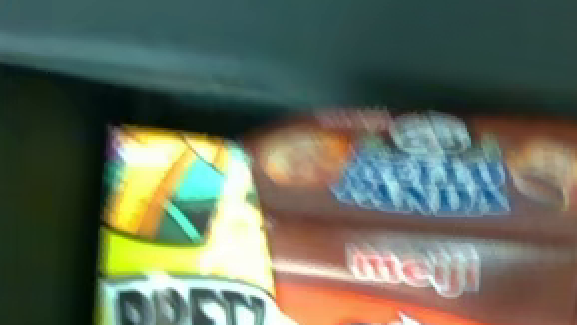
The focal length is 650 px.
Prompt: which is deeper point (66,62) or point (492,52)
Answer in JSON.
Response: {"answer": "point (66,62)"}

Prompt: Find the distance between point (108,58) and point (444,70). Measure in cm. Round it. Answer in JSON.
Response: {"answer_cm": 8}

Prompt: How much is the distance from point (66,62) to point (160,324) (cm)? Round it. Answer in JSON.
Response: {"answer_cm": 9}

Prompt: What's the depth of point (108,58) in this frame (cm)? Round it. Answer in JSON.
Response: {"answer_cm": 17}

Prompt: Between point (444,70) and point (108,180), which is further from where the shot was taken? Answer in JSON.
Response: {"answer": "point (108,180)"}

Prompt: Find the depth of point (188,124). Measure in cm. Round it. Answer in JSON.
Response: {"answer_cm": 22}

Prompt: what depth is point (160,324) at
Measure in cm. Round it. Answer in JSON.
Response: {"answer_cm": 22}

